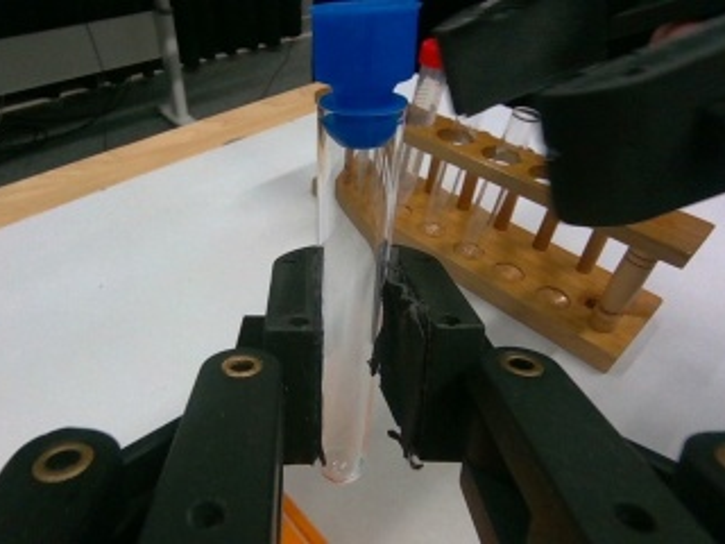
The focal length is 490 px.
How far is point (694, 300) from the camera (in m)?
0.32
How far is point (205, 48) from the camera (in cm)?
226.7
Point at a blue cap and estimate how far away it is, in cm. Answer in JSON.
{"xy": [363, 30], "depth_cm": 5.9}
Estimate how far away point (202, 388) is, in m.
0.07
